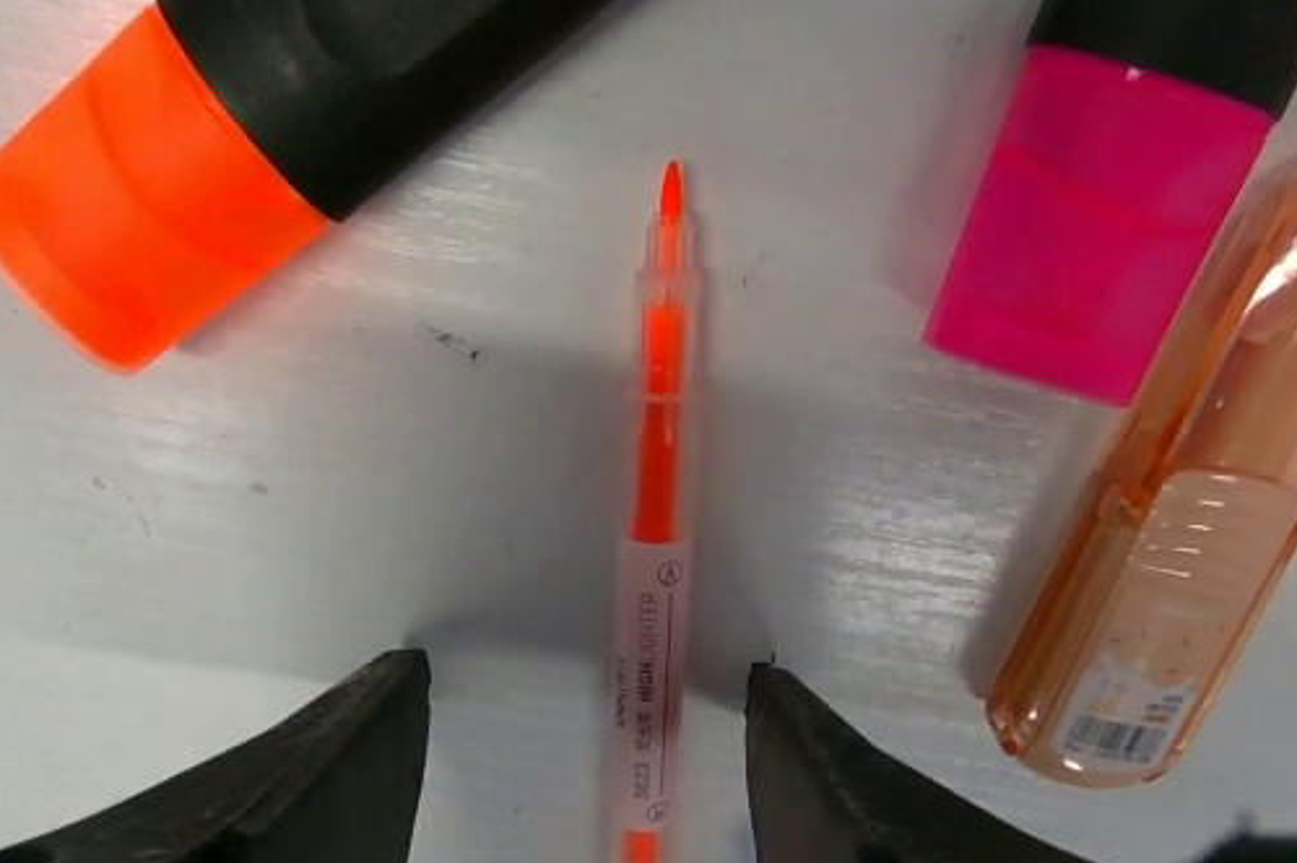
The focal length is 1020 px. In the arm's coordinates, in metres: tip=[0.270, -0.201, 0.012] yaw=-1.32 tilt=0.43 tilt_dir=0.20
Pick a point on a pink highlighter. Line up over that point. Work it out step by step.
Pink highlighter: at (1173, 40)
Spot straight below the gripper: (579, 678)
Gap right in the image ≈ 0.058 m
Gap up in the image ≈ 0.083 m
Image right, in the arm's axes = (cos(yaw), sin(yaw)) = (cos(-1.32), sin(-1.32)) = (0.248, -0.969)
Image up, in the arm's axes = (-sin(yaw), cos(yaw)) = (0.969, 0.248)
Move = gap right × image right + gap up × image up = 0.058 × (0.248, -0.969) + 0.083 × (0.969, 0.248) = (0.095, -0.036) m
Goal = tip + move = (0.270, -0.201) + (0.095, -0.036) = (0.365, -0.237) m
Distance to move = √(0.095² + (-0.036)²) = 0.102 m
Lined up already (within 0.02 m)? 0.102 ≥ 0.02, so no
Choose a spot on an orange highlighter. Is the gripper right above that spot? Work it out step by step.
Orange highlighter: at (653, 565)
Spot straight below the gripper: (579, 678)
Gap right in the image ≈ 0.010 m
Gap up in the image ≈ 0.020 m
Image right, in the arm's axes = (cos(yaw), sin(yaw)) = (cos(-1.32), sin(-1.32)) = (0.248, -0.969)
Image up, in the arm's axes = (-sin(yaw), cos(yaw)) = (0.969, 0.248)
Move = gap right × image right + gap up × image up = 0.010 × (0.248, -0.969) + 0.020 × (0.969, 0.248) = (0.022, -0.005) m
Goal = tip + move = (0.270, -0.201) + (0.022, -0.005) = (0.292, -0.206) m
Distance to move = √(0.022² + (-0.005)²) = 0.023 m
Lined up (within 0.02 m)? 0.023 ≥ 0.02, so no
